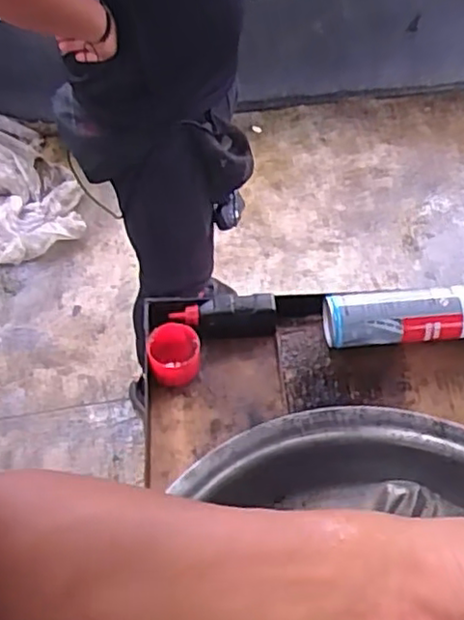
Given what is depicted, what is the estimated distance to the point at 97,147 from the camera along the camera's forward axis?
1.13 metres

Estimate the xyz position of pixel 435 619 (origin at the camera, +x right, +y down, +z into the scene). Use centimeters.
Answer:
(8.5, 12.9, 29.5)

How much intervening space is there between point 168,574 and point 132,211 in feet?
3.16

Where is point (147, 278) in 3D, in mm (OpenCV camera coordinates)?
(-177, -66, 1344)

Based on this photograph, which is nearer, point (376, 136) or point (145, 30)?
point (145, 30)

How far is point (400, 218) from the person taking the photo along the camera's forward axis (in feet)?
6.54

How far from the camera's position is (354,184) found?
2119 mm

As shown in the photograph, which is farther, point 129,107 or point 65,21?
point 129,107

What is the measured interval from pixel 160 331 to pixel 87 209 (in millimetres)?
1270

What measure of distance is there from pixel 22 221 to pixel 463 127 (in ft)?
5.02

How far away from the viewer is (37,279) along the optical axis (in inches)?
75.00

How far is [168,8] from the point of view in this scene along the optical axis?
936 millimetres

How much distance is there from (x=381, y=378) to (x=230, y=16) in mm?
643

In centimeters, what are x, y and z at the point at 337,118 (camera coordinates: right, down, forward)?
(37.5, -68.3, 227.9)

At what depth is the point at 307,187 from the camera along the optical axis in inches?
83.78

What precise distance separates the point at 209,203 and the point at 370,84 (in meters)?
1.32

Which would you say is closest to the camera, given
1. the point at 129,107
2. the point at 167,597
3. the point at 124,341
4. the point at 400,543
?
the point at 400,543

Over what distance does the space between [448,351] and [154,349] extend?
0.37 meters

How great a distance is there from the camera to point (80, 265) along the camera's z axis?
76.35 inches

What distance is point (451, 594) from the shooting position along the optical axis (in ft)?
0.95

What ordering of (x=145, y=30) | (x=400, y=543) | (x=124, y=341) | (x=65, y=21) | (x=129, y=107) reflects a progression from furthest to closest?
(x=124, y=341) > (x=129, y=107) > (x=145, y=30) > (x=65, y=21) > (x=400, y=543)

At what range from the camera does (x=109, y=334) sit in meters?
1.79

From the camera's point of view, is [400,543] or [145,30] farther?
[145,30]
